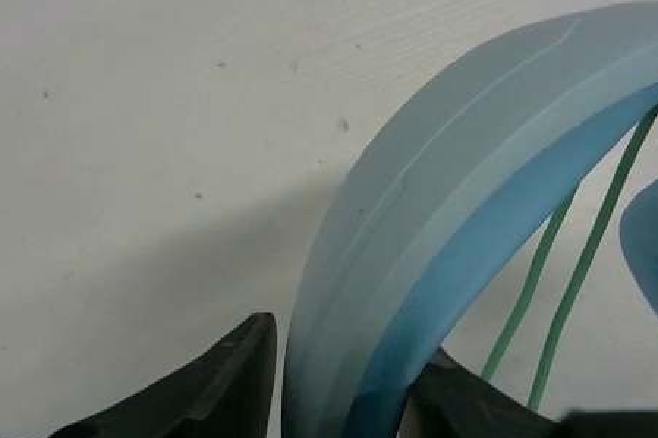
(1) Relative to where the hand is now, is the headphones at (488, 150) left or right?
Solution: Right, that's it.
